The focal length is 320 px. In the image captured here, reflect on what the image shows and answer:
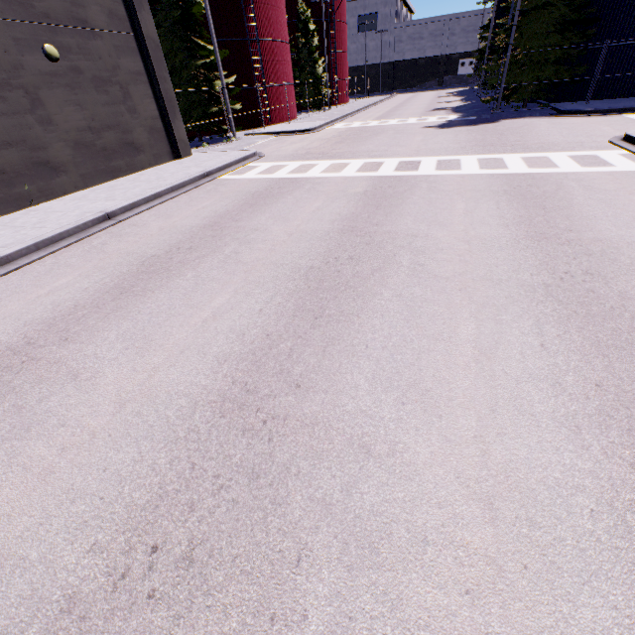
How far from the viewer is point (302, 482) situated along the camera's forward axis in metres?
2.71

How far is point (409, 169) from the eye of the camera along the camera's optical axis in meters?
11.4

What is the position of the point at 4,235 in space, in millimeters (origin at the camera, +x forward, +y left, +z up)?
(8453, 8334, 2179)

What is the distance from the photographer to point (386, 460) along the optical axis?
280 centimetres

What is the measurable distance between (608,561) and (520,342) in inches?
87.6

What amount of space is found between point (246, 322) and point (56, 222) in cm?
818

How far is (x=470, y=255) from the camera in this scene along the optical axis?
18.8ft

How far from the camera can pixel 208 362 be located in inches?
160

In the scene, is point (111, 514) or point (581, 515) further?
point (111, 514)

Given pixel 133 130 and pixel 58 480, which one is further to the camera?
pixel 133 130

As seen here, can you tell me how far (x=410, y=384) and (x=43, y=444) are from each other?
153 inches

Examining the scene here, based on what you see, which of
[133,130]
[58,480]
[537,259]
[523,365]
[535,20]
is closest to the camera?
[58,480]

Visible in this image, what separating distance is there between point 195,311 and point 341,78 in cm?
5301

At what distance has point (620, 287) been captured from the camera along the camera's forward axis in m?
4.55

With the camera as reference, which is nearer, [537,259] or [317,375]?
[317,375]

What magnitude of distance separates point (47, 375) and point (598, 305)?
737cm

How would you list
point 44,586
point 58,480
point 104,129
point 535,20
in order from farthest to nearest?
point 535,20
point 104,129
point 58,480
point 44,586

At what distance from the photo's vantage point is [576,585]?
2.03m

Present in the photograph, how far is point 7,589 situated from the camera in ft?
7.51

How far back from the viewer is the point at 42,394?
3867 millimetres

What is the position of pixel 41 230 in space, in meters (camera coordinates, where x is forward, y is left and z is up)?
(8.51, 7.40, 2.33)

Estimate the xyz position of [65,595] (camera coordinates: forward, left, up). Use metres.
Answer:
(2.23, 1.77, -1.95)

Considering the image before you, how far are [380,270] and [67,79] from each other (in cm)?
1402
